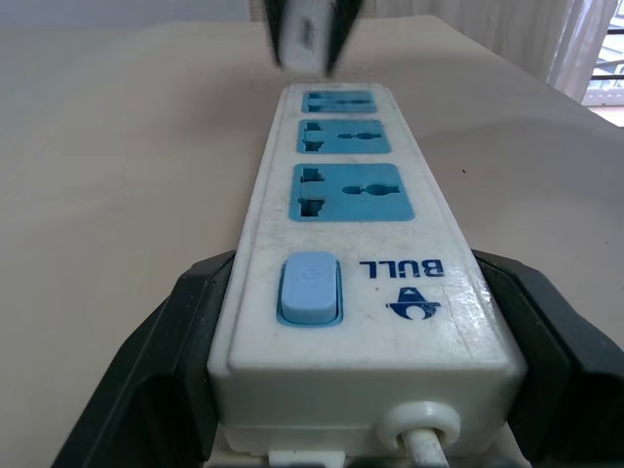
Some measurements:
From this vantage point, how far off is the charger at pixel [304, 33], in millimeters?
about 179 mm
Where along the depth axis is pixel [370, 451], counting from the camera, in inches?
about 3.1 in
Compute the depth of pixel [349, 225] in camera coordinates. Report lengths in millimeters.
about 98 mm
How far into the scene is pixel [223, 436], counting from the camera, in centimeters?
about 8.2 cm
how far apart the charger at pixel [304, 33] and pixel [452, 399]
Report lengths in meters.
about 0.169 m
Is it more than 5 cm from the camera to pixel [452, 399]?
yes
